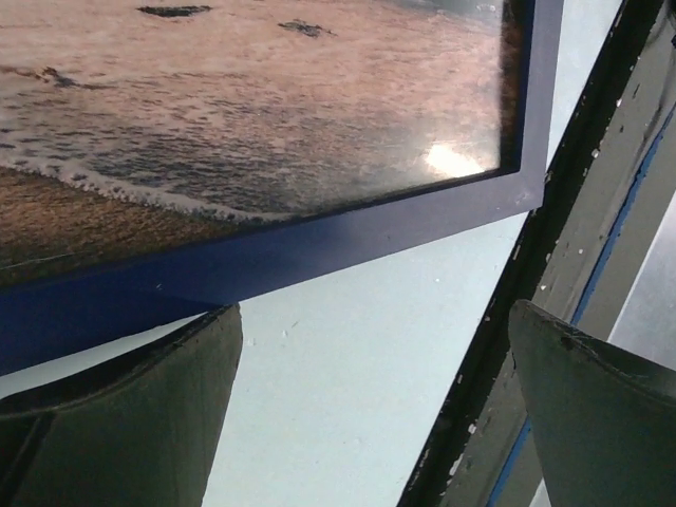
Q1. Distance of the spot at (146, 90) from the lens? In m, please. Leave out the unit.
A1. 0.129

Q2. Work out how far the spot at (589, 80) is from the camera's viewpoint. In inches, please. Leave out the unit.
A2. 9.3

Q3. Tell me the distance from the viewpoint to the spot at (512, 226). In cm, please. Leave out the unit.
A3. 23.6

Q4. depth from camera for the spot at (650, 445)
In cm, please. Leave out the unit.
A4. 6.8

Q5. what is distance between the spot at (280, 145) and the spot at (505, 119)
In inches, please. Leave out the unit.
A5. 4.5

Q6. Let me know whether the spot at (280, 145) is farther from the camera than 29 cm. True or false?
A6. false

